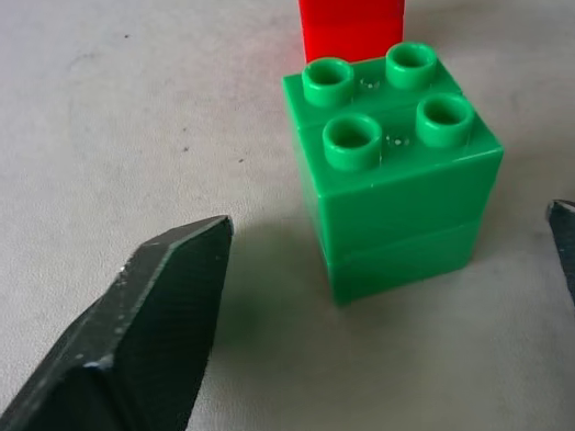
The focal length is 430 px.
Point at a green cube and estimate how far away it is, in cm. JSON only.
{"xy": [398, 157], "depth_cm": 7.4}
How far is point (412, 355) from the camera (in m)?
0.087
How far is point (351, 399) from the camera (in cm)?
8.2
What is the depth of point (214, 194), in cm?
11.1
